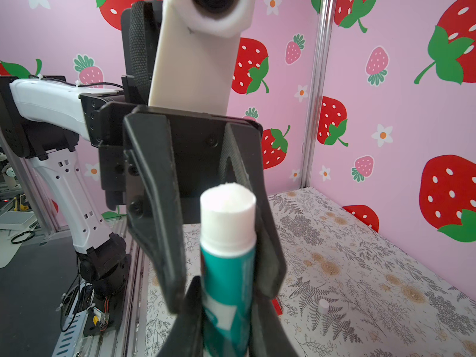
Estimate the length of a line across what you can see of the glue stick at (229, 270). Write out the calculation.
Physical span ≈ 1.7 cm
Endpoints: (201, 270), (253, 270)
Span in the image = 253 - 201 = 52 px
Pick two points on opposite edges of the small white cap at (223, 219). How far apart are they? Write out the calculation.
Physical span ≈ 1.7 cm
Endpoints: (200, 219), (254, 219)
Span in the image = 254 - 200 = 54 px
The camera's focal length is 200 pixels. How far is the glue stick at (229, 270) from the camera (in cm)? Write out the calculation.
Distance = focal length * physical span / span in the image = 200 * 1.7 / 52 = 6.5 cm
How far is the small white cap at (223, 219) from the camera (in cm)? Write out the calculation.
Distance = focal length * physical span / span in the image = 200 * 1.7 / 54 = 6.3 cm
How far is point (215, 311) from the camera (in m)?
0.07
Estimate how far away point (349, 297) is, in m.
0.47
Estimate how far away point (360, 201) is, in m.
0.71
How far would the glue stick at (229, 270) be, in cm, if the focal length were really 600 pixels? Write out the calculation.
Distance = focal length * physical span / span in the image = 600 * 1.7 / 52 = 19.6 cm
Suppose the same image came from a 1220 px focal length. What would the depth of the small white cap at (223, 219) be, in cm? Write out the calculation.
Distance = focal length * physical span / span in the image = 1220 * 1.7 / 54 = 38.4 cm
